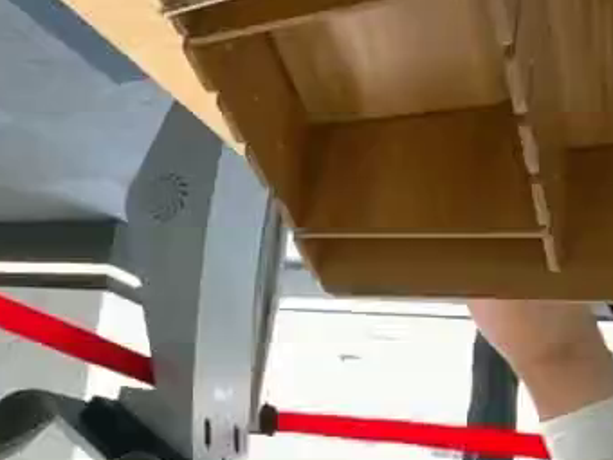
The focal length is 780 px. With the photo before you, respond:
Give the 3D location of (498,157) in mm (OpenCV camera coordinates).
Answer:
(71, -27, 325)

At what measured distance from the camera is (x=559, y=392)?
873 mm

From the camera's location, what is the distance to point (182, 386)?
1.26m

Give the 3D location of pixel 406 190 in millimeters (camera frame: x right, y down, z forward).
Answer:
(38, -15, 332)

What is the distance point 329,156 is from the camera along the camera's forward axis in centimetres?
35.2

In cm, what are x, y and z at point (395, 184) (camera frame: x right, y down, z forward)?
(3.4, -1.8, 33.5)

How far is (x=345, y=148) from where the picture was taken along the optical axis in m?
0.35

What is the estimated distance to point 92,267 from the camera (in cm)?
329.3

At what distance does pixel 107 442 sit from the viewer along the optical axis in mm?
1190

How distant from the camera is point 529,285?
32.4cm

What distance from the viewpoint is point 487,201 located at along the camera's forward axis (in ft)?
1.05

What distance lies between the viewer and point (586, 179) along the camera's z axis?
1.092 ft
